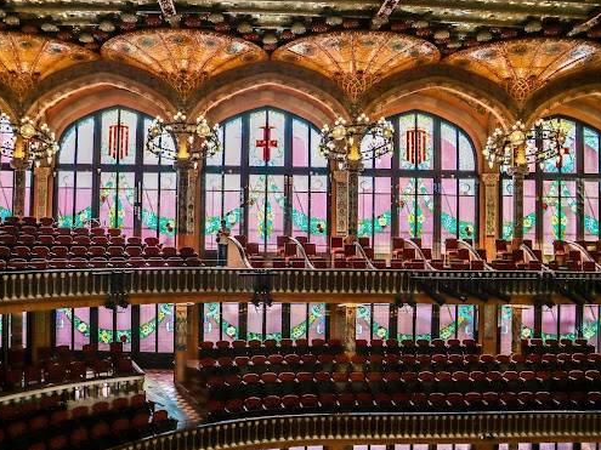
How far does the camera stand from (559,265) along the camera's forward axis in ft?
53.3

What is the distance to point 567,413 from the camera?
14737 millimetres

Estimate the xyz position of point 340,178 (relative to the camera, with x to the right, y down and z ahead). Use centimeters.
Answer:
(118, -137, 1821)

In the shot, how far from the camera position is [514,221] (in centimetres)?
1773

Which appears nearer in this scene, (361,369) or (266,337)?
(361,369)

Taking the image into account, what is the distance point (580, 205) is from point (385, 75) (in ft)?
27.1

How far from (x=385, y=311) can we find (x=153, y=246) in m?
7.84

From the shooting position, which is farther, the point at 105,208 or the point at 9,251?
the point at 105,208

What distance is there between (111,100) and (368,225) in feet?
29.1

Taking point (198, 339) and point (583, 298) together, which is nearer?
point (583, 298)

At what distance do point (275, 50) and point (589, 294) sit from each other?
9.87 m

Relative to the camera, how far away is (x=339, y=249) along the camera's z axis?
52.5 feet

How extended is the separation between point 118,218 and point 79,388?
6801mm

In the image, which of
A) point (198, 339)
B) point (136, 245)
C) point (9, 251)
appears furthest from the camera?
point (198, 339)

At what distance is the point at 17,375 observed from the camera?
495 inches

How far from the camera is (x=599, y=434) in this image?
14.8 meters

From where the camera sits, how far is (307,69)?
1654 centimetres

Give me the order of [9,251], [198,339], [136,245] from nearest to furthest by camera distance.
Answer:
[9,251] → [136,245] → [198,339]

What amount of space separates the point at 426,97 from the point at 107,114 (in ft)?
32.7

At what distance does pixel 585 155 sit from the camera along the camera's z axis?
20.2 meters

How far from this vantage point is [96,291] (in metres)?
13.0

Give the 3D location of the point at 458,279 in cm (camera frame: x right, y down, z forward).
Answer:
(376, 130, 1483)

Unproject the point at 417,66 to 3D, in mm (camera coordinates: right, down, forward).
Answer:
(3157, -4316, 16733)
